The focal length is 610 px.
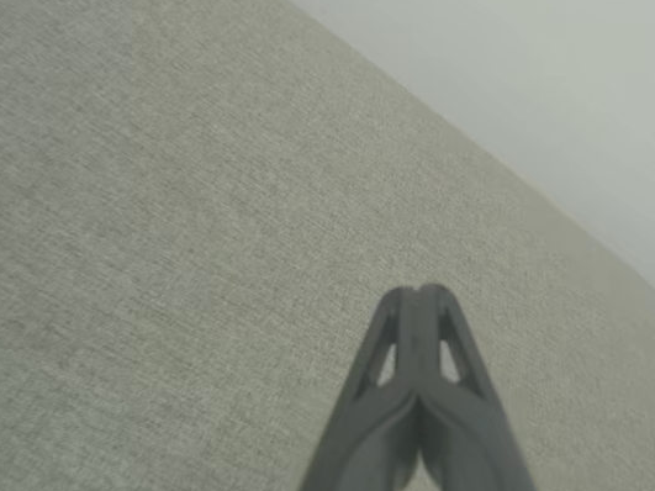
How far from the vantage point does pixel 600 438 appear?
0.964ft

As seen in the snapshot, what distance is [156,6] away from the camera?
0.331 m

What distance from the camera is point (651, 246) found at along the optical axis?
2.173ft

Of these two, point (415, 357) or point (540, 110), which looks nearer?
point (415, 357)

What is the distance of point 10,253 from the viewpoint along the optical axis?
204 millimetres

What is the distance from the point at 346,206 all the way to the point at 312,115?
0.221 feet

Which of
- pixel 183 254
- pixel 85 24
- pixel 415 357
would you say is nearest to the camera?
pixel 415 357

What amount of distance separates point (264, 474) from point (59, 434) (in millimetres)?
60

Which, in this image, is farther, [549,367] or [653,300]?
[653,300]

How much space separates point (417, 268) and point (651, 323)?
234 millimetres

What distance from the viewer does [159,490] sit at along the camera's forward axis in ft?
0.598

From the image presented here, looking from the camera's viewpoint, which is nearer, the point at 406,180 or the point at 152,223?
the point at 152,223

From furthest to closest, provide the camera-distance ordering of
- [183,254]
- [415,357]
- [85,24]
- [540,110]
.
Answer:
[540,110], [85,24], [183,254], [415,357]

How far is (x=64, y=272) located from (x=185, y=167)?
0.073 meters

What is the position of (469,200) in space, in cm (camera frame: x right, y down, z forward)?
(9.0, -3.0, 38.1)

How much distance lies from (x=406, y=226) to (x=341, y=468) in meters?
0.257

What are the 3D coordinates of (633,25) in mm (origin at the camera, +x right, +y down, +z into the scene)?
(287, -211, 535)

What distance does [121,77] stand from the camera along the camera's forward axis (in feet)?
0.915

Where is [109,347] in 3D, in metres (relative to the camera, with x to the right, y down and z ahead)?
(-0.066, 0.031, 0.200)

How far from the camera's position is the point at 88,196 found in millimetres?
231

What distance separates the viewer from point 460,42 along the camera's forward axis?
1.946 ft

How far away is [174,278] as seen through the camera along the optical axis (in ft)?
0.746

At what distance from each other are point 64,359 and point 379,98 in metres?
0.280
